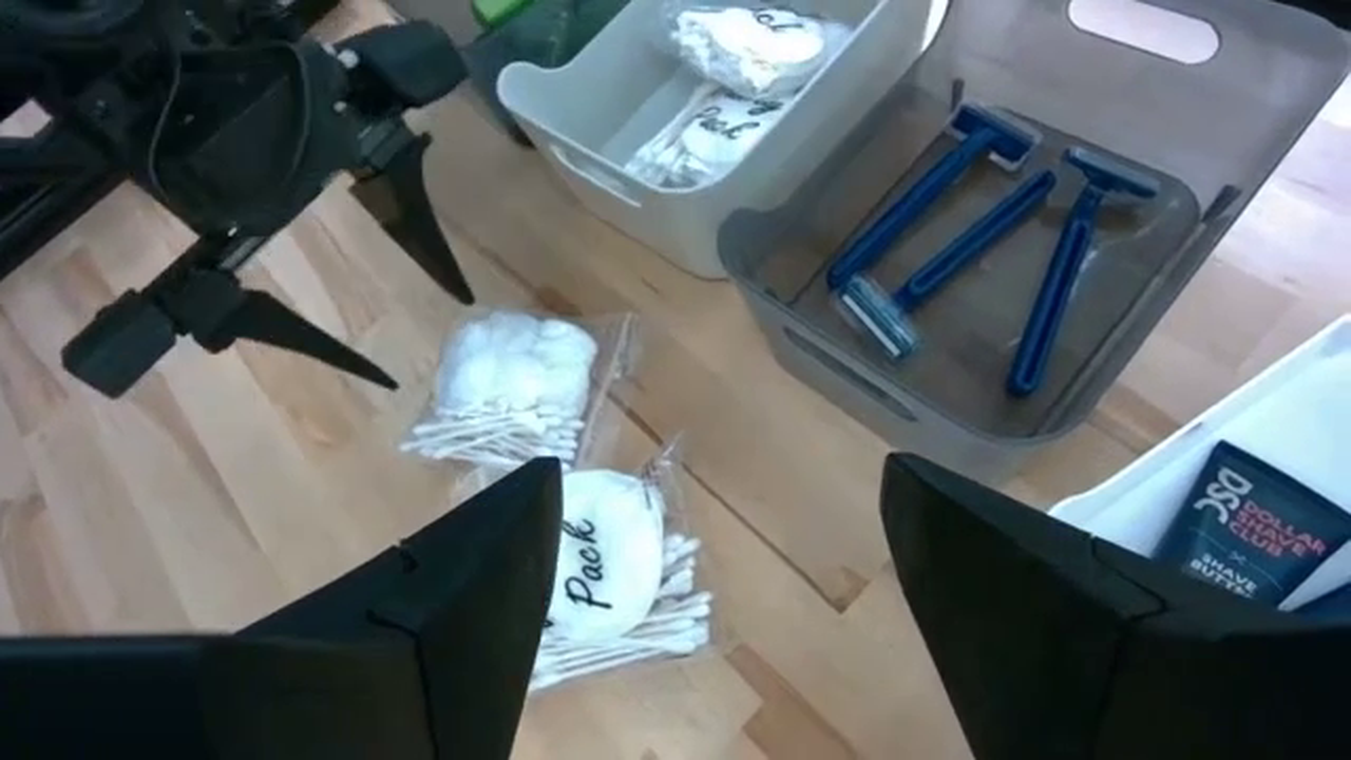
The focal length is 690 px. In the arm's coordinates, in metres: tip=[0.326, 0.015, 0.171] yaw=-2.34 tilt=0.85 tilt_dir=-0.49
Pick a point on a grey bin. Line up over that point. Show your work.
Grey bin: pixel (1204, 123)
Where the gripper would land: (840, 618)
Offset right in the image ≈ 0.168 m
Offset up in the image ≈ 0.185 m
Image right, in the arm's axes = (cos(yaw), sin(yaw)) = (cos(-2.34), sin(-2.34)) = (-0.696, -0.718)
Image up, in the arm's axes = (-sin(yaw), cos(yaw)) = (0.718, -0.696)
Move = offset right · image right + offset up · image up = 0.168 · (-0.696, -0.718) + 0.185 · (0.718, -0.696) = (0.016, -0.249) m
New position = tip + move = (0.326, 0.015) + (0.016, -0.249) = (0.342, -0.234) m
Length of the move = √(0.016² + (-0.249)²) = 0.250 m
Lined up before moving (within 0.02 m)? 0.250 ≥ 0.02, so no
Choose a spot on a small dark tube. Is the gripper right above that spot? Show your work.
Small dark tube: pixel (1254, 530)
Where the gripper would land: (840, 618)
Offset right in the image ≈ 0.142 m
Offset up in the image ≈ 0.023 m
Image right, in the arm's axes = (cos(yaw), sin(yaw)) = (cos(-2.34), sin(-2.34)) = (-0.696, -0.718)
Image up, in the arm's axes = (-sin(yaw), cos(yaw)) = (0.718, -0.696)
Move = offset right · image right + offset up · image up = 0.142 · (-0.696, -0.718) + 0.023 · (0.718, -0.696) = (-0.082, -0.118) m
New position = tip + move = (0.326, 0.015) + (-0.082, -0.118) = (0.244, -0.103) m
Length of the move = √((-0.082)² + (-0.118)²) = 0.144 m
Lined up (within 0.02 m)? 0.144 ≥ 0.02, so no
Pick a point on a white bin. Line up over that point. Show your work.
White bin: pixel (594, 106)
Where the gripper would land: (840, 618)
Offset right in the image ≈ -0.105 m
Offset up in the image ≈ 0.273 m
Image right, in the arm's axes = (cos(yaw), sin(yaw)) = (cos(-2.34), sin(-2.34)) = (-0.696, -0.718)
Image up, in the arm's axes = (-sin(yaw), cos(yaw)) = (0.718, -0.696)
Move = offset right · image right + offset up · image up = -0.105 · (-0.696, -0.718) + 0.273 · (0.718, -0.696) = (0.269, -0.115) m
New position = tip + move = (0.326, 0.015) + (0.269, -0.115) = (0.595, -0.100) m
Length of the move = √(0.269² + (-0.115)²) = 0.293 m
Lined up before moving (within 0.02 m)? 0.293 ≥ 0.02, so no
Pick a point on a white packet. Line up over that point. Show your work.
White packet: pixel (533, 366)
Where the gripper would land: (840, 618)
Offset right in the image ≈ -0.129 m
Offset up in the image ≈ 0.116 m
Image right, in the arm's axes = (cos(yaw), sin(yaw)) = (cos(-2.34), sin(-2.34)) = (-0.696, -0.718)
Image up, in the arm's axes = (-sin(yaw), cos(yaw)) = (0.718, -0.696)
Move = offset right · image right + offset up · image up = -0.129 · (-0.696, -0.718) + 0.116 · (0.718, -0.696) = (0.173, 0.012) m
New position = tip + move = (0.326, 0.015) + (0.173, 0.012) = (0.499, 0.027) m
Length of the move = √(0.173² + 0.012²) = 0.173 m
Lined up before moving (within 0.02 m)? 0.173 ≥ 0.02, so no
